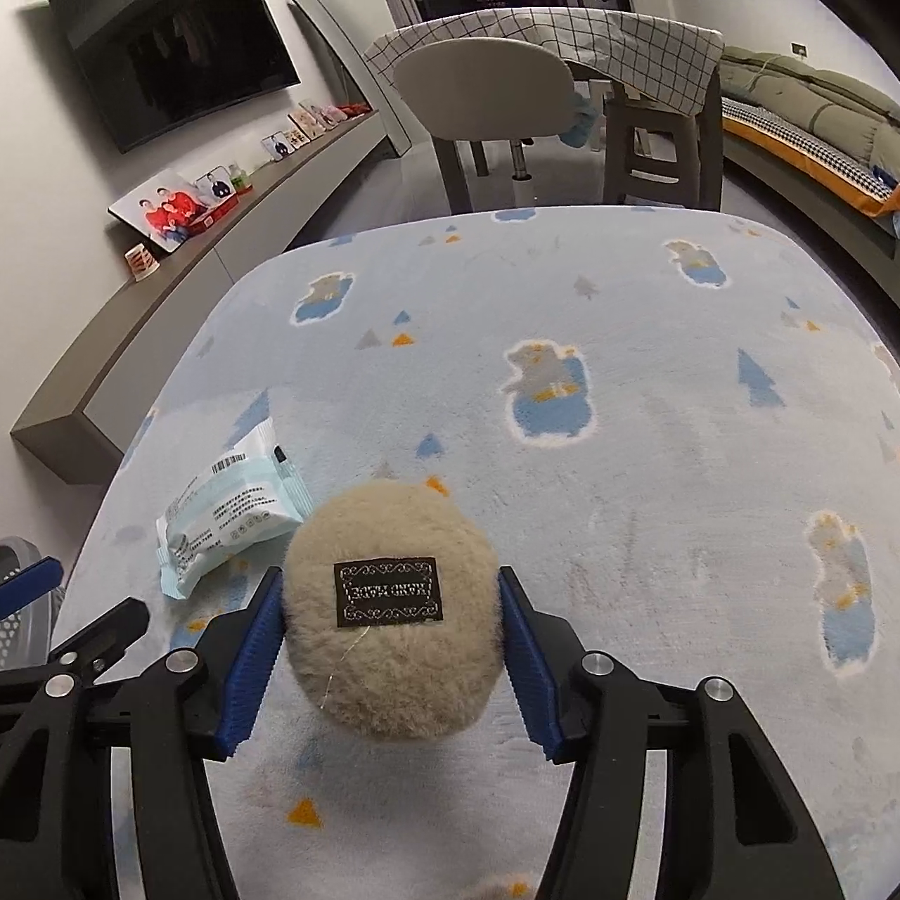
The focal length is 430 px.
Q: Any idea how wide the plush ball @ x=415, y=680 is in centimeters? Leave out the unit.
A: 6
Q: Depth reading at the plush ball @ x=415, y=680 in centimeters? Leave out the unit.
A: 10
